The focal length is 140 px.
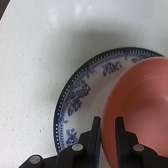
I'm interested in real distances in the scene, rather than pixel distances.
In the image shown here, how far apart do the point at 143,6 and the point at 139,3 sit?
11 millimetres

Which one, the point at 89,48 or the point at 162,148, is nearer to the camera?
the point at 162,148

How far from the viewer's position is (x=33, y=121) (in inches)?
7.06

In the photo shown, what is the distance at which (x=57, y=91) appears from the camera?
0.190 meters

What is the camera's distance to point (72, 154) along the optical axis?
0.072 metres

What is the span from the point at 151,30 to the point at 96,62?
13.6cm

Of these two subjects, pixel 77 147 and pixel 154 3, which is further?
pixel 154 3

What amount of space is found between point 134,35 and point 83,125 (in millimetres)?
167

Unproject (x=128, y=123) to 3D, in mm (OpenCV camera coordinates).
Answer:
(49, 44, 145)

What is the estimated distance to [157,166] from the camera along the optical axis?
0.180 feet

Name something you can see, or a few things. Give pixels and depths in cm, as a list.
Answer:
- pink plate (156, 109): 14.9 cm
- blue-patterned white plate (78, 90): 16.8 cm

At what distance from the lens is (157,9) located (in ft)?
0.791

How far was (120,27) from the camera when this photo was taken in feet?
0.724

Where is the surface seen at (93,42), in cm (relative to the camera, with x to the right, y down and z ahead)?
(1.4, -6.4, 21.1)

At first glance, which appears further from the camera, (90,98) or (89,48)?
(89,48)

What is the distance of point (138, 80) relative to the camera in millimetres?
140

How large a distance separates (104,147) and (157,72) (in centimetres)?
9.5

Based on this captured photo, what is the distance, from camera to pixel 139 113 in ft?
0.489
